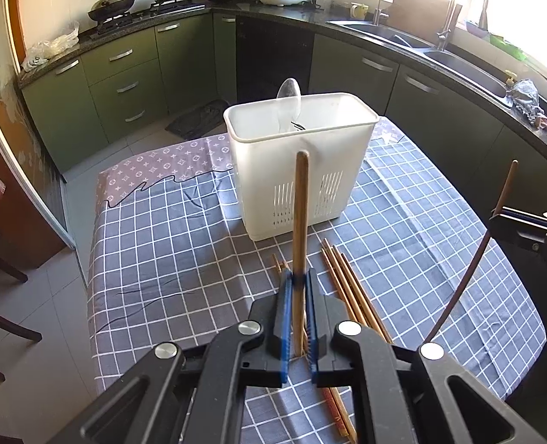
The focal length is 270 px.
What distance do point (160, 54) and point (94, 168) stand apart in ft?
2.79

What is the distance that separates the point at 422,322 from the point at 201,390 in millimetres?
298

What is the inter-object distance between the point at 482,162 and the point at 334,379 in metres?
0.91

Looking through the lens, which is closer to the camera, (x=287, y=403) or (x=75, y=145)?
(x=287, y=403)

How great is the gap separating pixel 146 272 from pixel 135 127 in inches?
64.16

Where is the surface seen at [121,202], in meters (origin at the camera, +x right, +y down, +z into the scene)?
(-0.244, -0.029, 0.373)

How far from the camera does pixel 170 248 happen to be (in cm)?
32.7

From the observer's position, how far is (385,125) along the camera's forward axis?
51.1cm

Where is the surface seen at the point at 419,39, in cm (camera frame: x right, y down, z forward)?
(68.2, -87.6, 90.0)

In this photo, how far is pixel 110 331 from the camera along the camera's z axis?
0.835 ft

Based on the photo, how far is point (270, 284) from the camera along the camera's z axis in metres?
0.30

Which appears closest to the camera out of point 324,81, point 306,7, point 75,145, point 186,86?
point 324,81

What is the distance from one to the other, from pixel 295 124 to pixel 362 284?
0.20m

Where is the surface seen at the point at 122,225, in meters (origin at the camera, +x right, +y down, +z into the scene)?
(-0.225, 0.007, 0.347)

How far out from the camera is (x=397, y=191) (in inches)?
15.50

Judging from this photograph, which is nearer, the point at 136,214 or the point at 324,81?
the point at 136,214

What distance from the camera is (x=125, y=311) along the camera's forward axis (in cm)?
27.2

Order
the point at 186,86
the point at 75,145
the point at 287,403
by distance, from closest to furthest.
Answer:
1. the point at 287,403
2. the point at 75,145
3. the point at 186,86

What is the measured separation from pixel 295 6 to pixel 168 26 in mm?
773

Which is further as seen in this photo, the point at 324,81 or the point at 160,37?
the point at 160,37

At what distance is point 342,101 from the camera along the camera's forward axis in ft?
0.88

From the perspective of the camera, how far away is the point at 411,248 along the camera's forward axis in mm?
329

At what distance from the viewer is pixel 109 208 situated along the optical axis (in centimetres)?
36.4
